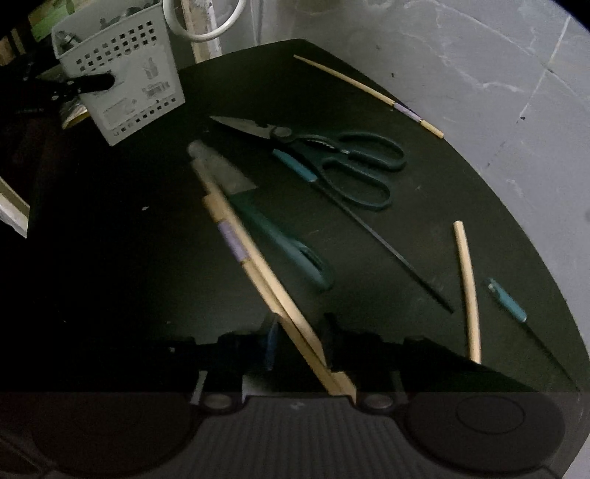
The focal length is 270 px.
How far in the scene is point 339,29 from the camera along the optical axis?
27.0 centimetres

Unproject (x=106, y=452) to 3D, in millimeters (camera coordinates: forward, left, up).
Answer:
(32, 36, -37)

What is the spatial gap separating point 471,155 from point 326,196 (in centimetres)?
15.2

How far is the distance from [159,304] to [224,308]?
5.5 cm

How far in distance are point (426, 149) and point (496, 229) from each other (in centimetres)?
12.3

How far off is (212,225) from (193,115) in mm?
161

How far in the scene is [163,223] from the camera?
22.5cm

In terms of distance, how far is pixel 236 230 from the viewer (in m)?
0.22

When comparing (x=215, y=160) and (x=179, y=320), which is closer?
(x=179, y=320)

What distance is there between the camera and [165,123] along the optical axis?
0.906ft

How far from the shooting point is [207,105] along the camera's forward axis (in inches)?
11.46

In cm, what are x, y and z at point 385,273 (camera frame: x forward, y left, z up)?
(22.2, -7.2, -1.6)

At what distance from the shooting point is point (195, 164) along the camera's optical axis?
0.825 ft

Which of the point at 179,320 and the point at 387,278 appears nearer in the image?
the point at 179,320

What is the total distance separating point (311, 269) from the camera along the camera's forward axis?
8.38 inches

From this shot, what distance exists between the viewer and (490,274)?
0.23 m

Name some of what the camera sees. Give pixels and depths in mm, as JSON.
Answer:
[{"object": "scissors", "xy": [332, 162], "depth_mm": 253}, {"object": "teal-handled knife", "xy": [273, 228], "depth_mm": 225}, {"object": "black mat", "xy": [110, 258], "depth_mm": 207}]
